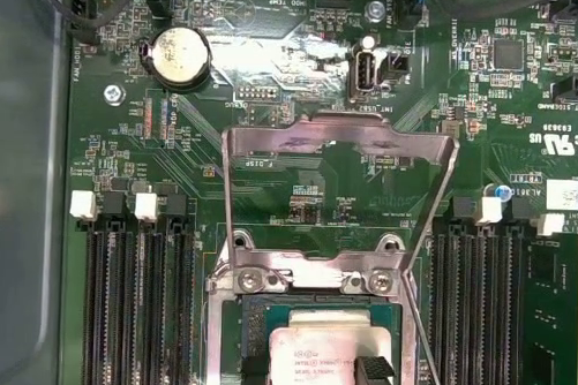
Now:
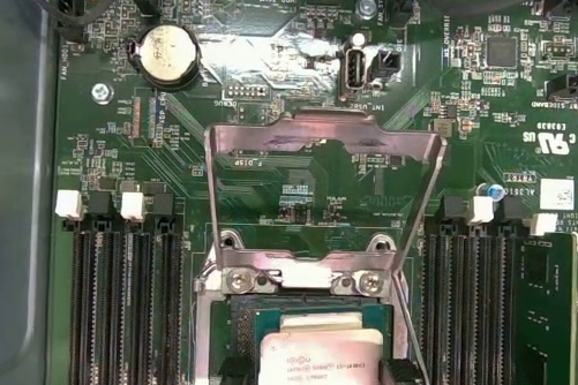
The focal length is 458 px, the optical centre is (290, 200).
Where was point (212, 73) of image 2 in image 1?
[223, 75]
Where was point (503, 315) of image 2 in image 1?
[510, 314]
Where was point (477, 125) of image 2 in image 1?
[484, 126]
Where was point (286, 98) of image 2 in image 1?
[296, 100]
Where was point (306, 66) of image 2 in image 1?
[316, 68]
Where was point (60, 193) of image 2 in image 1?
[74, 193]
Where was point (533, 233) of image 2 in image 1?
[541, 233]
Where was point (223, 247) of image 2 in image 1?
[235, 247]
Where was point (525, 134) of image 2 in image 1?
[531, 135]
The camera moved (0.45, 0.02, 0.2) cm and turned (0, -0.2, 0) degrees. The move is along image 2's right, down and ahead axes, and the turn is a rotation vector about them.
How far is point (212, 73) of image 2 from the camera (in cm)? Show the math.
Same point in image 1: (223, 75)
Lens distortion: small
With the camera's turn undone = (223, 75) rotated by (0, 0.2, 0) degrees = (225, 75)
Shift in x = 225 - 212 = 13 px
Pixels from centre = 225 - 290 = -65 px
Depth = (focal length * move right - pixels from centre * move ahead) / shift = (458 * 0.45 - (-65) * 0.2) / 13 = (206.1 - (-13)) / 13 = 219.1 / 13 = 16.9 cm
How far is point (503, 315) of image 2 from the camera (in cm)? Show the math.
Same point in image 1: (510, 314)
Lens distortion: small
With the camera's turn undone = (510, 314) rotated by (0, 0.2, 0) degrees = (512, 314)
Shift in x = 512 - 503 = 9 px, too small to triangulate
Depth by eye ≈ 16.7 cm
